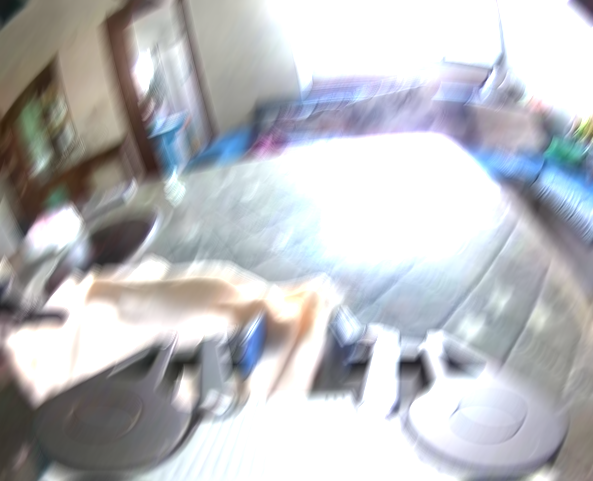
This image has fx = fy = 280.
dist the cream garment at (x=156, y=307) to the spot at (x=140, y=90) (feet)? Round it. 9 feet
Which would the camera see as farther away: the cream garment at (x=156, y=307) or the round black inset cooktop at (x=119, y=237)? the round black inset cooktop
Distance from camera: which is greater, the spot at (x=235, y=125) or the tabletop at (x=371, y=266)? the spot at (x=235, y=125)
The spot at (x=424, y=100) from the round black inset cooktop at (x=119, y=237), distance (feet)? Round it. 6 feet
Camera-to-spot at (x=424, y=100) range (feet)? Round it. 5 feet
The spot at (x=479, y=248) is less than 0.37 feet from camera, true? no
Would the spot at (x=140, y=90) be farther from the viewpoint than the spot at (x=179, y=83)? no
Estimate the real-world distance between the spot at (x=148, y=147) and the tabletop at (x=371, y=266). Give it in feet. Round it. 9 feet
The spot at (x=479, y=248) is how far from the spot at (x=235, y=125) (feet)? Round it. 7 feet
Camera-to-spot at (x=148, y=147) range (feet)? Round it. 7 feet
